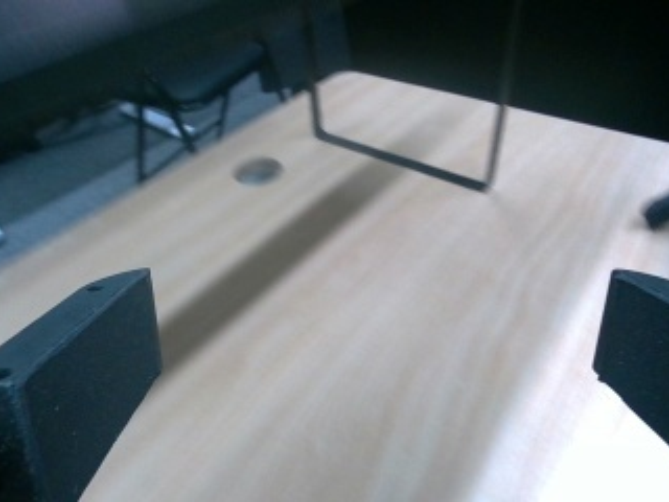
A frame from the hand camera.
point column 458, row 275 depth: 31.2 centimetres
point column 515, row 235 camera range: 33.5 centimetres
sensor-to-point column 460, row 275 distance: 31.2 centimetres
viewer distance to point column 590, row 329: 26.5 centimetres
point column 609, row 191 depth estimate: 36.6 centimetres
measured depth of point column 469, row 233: 34.2 centimetres
